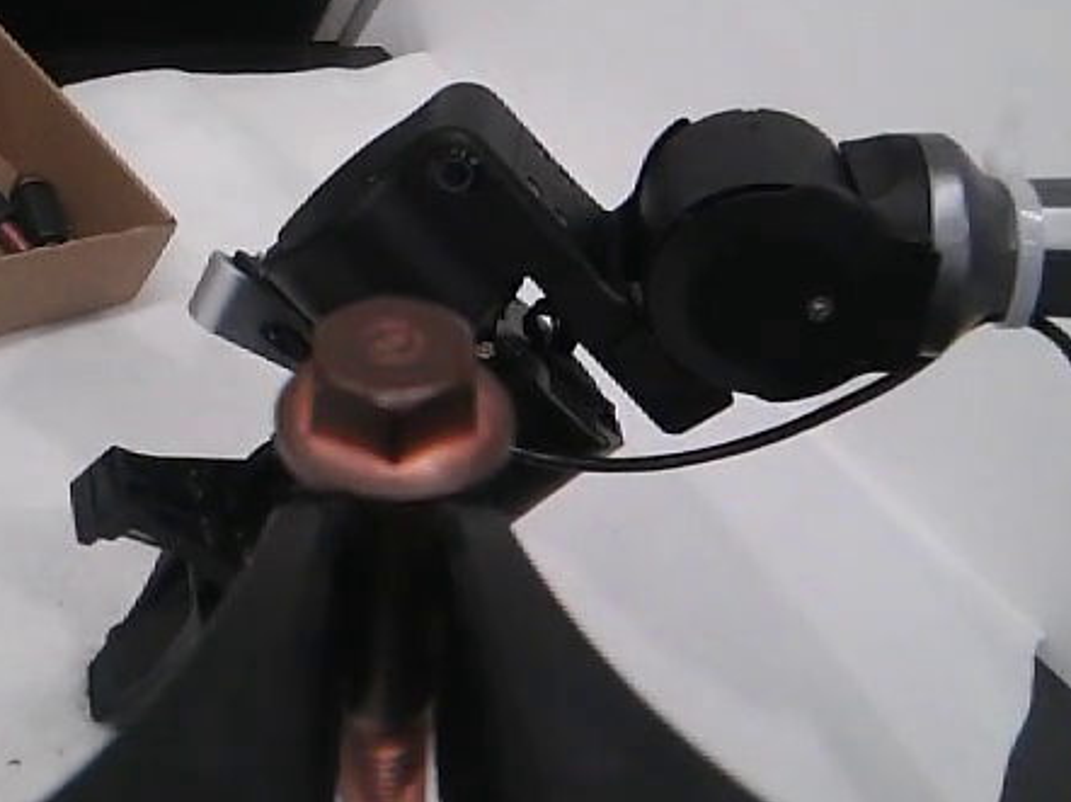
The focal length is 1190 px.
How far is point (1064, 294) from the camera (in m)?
0.31
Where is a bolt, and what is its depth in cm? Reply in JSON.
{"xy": [396, 430], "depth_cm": 9.3}
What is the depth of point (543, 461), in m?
0.31
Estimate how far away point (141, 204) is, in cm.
53.5
